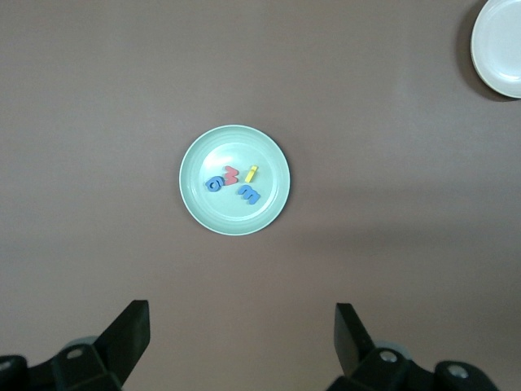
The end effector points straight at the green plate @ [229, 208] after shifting 5.4 cm to the left and 0.7 cm up.
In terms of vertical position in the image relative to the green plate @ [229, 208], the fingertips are further down.
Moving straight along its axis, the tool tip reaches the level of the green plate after 43.1 cm.
